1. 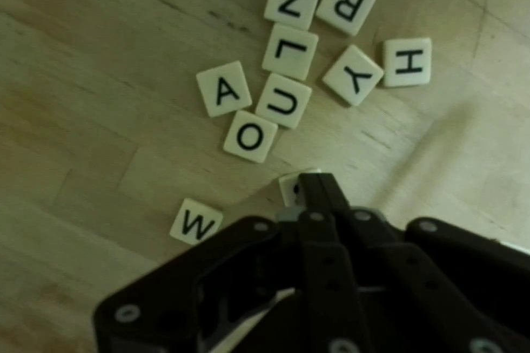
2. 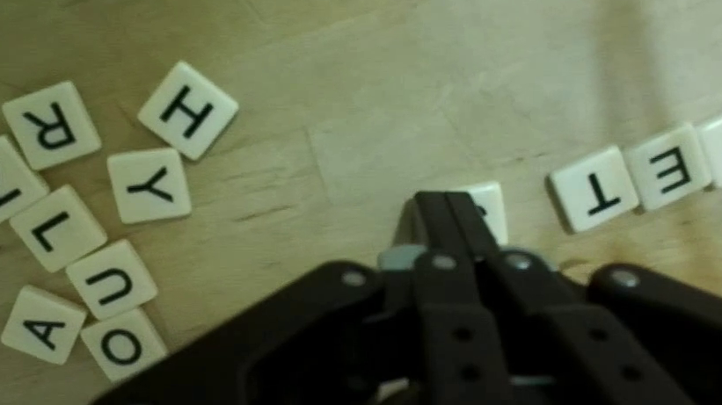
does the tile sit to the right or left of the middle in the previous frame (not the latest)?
right
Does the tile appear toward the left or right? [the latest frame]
left
